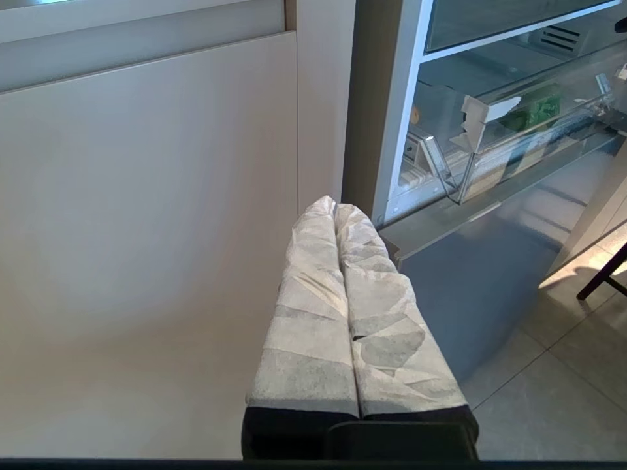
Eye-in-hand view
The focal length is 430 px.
Input: Find the depth of point (50, 350).
Output: About 0.437 m.
Input: Tell me how far into the scene point (61, 272) sits, measured from the camera.
Output: About 0.392 m.
Input: Tell me the distance from the camera to point (12, 411).
Output: About 0.457 m.
Input: How far back from the lens is point (151, 341)?
Output: About 0.516 m.
Input: Which object, point (64, 405) or point (68, 173), has more distance to the camera?
Output: Point (64, 405).
